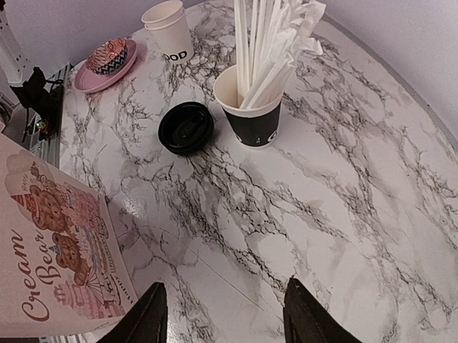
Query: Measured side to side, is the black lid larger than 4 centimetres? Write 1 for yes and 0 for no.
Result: 1
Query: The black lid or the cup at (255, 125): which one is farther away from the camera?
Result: the black lid
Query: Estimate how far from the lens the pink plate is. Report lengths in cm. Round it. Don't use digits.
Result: fifty-six centimetres
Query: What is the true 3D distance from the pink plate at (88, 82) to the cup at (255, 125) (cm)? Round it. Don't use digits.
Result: fifty centimetres
